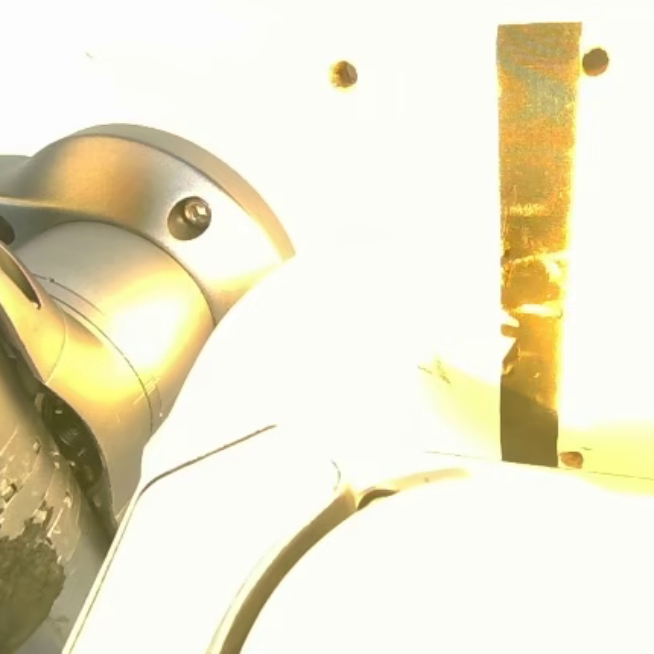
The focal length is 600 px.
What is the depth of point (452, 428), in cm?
22.0
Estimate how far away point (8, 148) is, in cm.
19.9
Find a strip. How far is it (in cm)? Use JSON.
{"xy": [536, 242], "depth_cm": 17.3}
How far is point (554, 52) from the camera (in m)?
0.145
